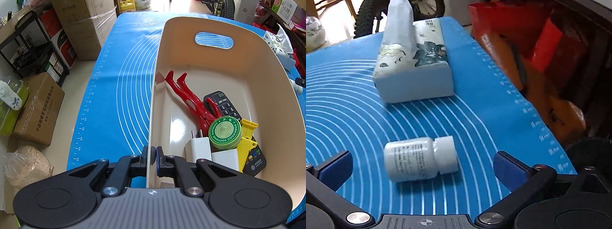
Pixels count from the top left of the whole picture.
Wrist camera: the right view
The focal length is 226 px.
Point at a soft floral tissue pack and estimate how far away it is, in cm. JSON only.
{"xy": [414, 67], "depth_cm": 24.9}
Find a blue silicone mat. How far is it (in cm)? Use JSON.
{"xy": [307, 113], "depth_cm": 30.1}
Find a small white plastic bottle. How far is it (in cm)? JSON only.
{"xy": [420, 162], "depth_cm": 18.0}
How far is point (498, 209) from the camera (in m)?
0.062
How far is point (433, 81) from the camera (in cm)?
26.1
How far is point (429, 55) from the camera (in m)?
0.254
